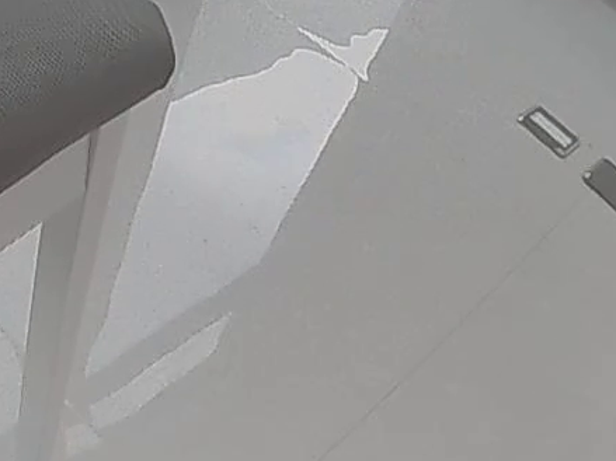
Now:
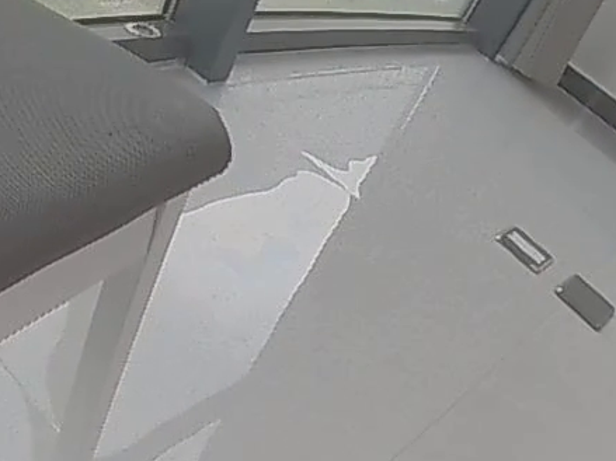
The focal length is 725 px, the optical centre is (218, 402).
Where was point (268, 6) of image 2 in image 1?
out of view
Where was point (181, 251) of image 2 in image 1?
[180, 140]
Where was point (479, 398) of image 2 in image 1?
[500, 302]
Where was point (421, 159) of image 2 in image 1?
[434, 35]
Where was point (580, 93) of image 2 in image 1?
out of view
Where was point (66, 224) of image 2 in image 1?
out of view
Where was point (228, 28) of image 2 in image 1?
out of view
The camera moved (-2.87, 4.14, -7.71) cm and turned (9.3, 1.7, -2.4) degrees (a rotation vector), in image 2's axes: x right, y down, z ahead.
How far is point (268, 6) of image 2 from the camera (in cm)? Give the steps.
Same point in image 1: out of view, so can't triangulate
Depth: about 158.2 cm
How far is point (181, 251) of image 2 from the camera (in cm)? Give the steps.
Same point in image 1: (180, 140)
Lens distortion: too large to triangulate
Depth: about 103.1 cm
